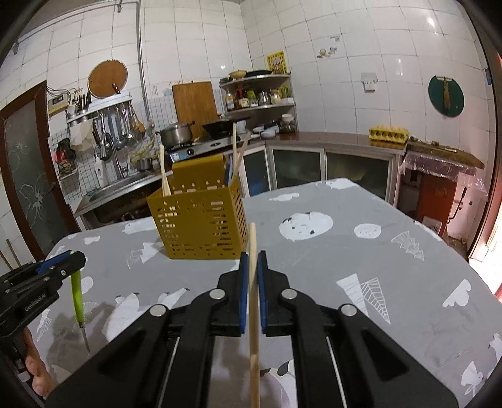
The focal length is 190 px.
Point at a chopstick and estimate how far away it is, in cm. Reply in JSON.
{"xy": [257, 368], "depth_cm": 8.5}
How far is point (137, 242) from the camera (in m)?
0.412
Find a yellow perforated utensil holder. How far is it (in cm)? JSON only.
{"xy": [201, 221], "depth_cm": 30.5}
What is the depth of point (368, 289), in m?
0.214
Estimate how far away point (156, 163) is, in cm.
148.4
